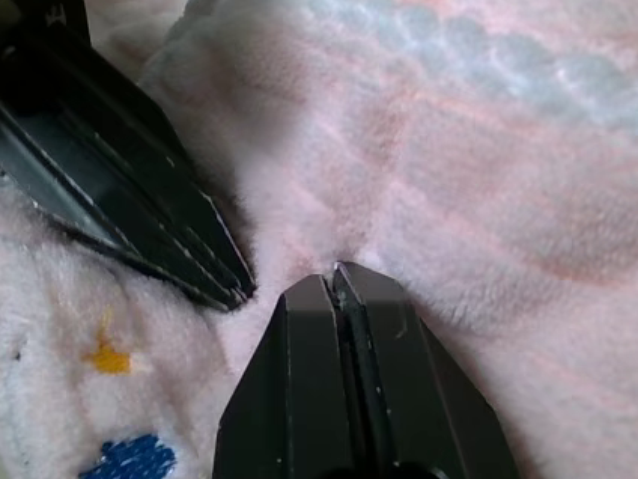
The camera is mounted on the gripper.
Looking at this photo, what's the depth of pixel (258, 211)? Use a full sentence.
Answer: Pixel (258, 211) appears at a camera distance of 4.3in.
From where this photo was taken, how far away is pixel (577, 125)? Use a full sentence.
Answer: The photo places pixel (577, 125) at a depth of 3.2in.
Need depth of pixel (288, 54) from the camera. Use a full sentence.
Answer: Relative to the camera, pixel (288, 54) sits at a depth of 4.5in.
Is pixel (71, 155) in front of pixel (414, 437), as seen from the camera? Answer yes or no.
Answer: No
Along the viewing direction, how far away is pixel (598, 380)? Use a full sentence.
Answer: The camera is separated from pixel (598, 380) by 2.9in.
If I'm looking through this camera, how far away is pixel (5, 205)? Use a full sentence.
Answer: The distance between the lens and pixel (5, 205) is 4.2in.
Estimate the distance that separates pixel (414, 437) and pixel (71, 155). Use a full sentence.
Answer: Taking depth into account, pixel (414, 437) and pixel (71, 155) are 3.3in apart.
